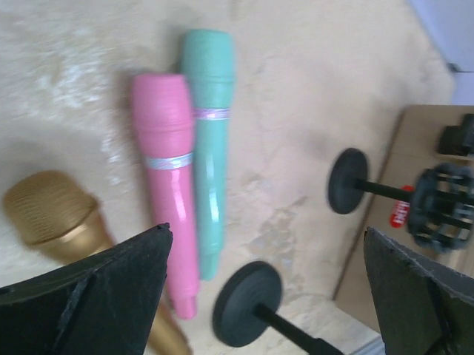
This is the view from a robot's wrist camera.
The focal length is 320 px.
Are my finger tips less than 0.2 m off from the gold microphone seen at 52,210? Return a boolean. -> True
